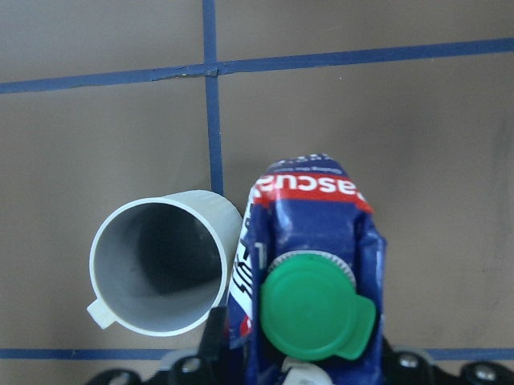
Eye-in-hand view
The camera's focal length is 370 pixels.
Input: Which way should I jog the tool to line it up with the cup at pixel [163, 252], left or right?
Output: left
Input: How far forward must the end effector still travel before its fingertips draw level with the cup at pixel [163, 252]?
Output: approximately 5.7 inches
